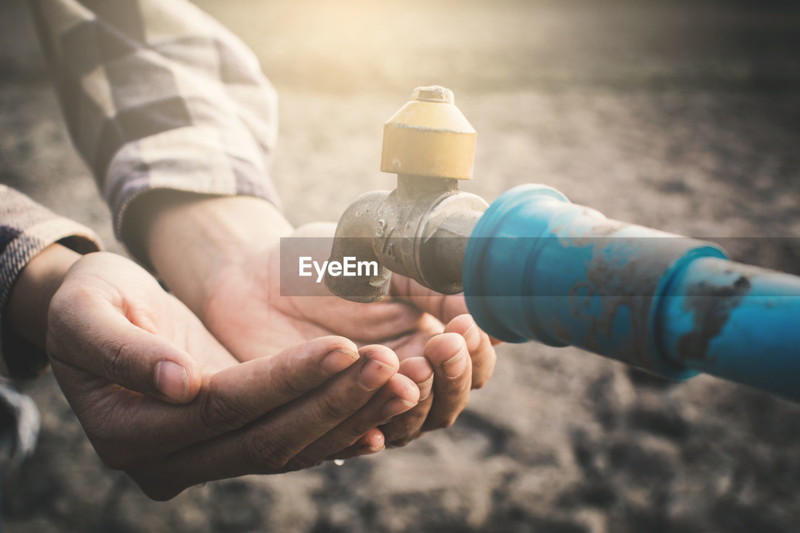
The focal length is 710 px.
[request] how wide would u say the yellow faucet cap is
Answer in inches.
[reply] 1.3
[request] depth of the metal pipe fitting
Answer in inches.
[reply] 10.8
